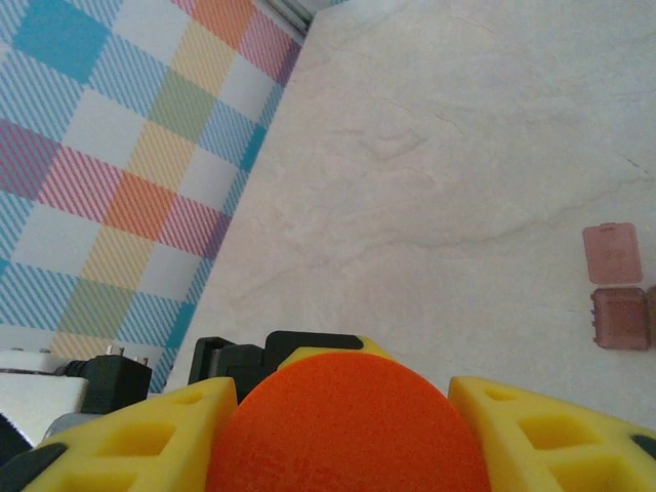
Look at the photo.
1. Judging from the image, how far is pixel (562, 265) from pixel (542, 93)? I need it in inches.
6.3 in
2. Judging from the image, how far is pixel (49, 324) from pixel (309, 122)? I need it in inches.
19.1 in
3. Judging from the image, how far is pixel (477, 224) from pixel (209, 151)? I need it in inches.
19.4 in
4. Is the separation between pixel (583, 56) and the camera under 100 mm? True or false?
False
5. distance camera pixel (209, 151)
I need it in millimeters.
691 mm
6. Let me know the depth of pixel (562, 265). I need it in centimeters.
30.1 cm
